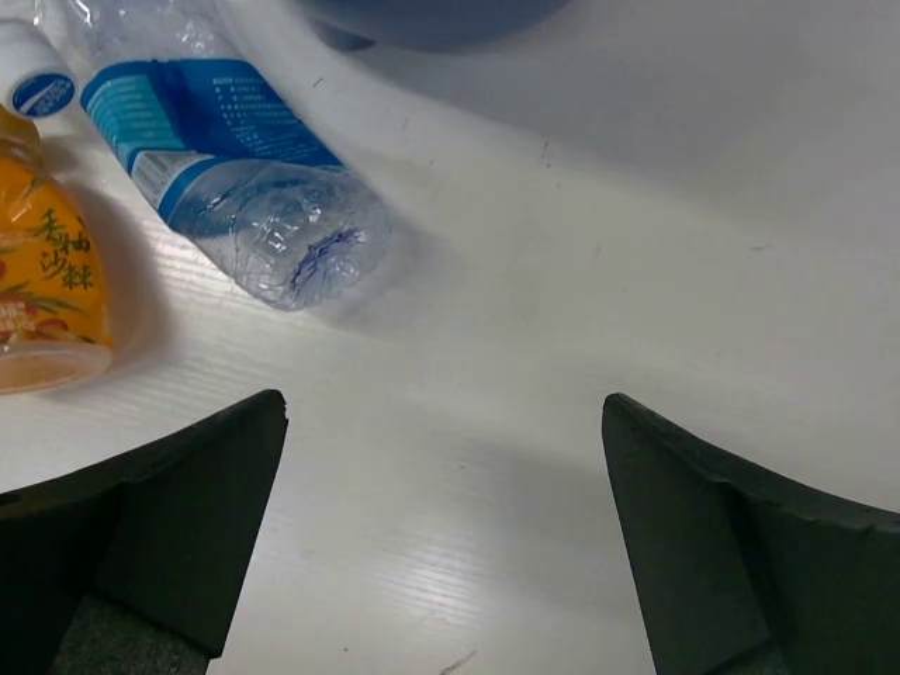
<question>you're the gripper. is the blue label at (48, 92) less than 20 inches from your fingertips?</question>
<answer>yes</answer>
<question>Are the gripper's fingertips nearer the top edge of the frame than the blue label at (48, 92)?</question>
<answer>no</answer>
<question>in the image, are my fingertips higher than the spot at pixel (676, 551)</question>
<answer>yes</answer>
